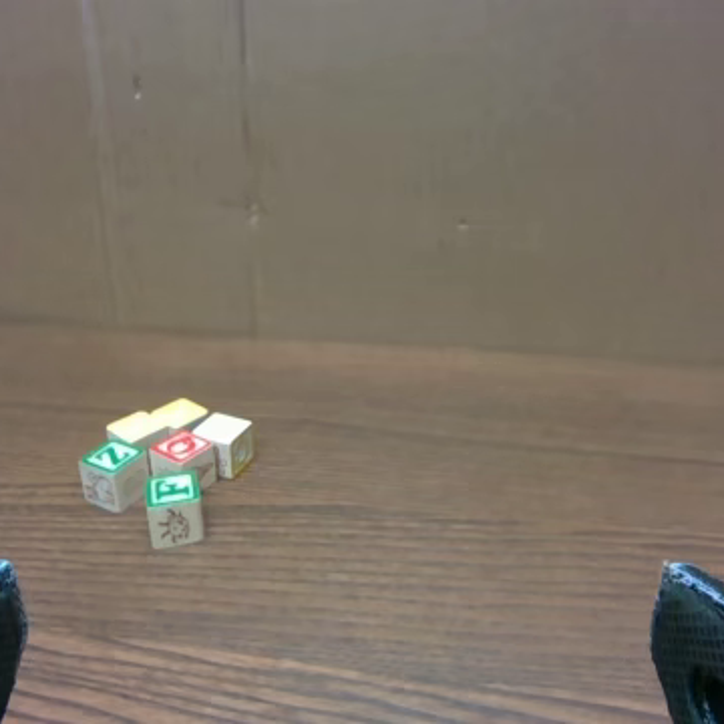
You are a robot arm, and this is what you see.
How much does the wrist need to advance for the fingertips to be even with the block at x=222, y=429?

Roughly 30.2 centimeters.

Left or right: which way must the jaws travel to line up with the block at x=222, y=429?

Left.

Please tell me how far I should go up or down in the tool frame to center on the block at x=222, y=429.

Down by 15.1 centimeters.

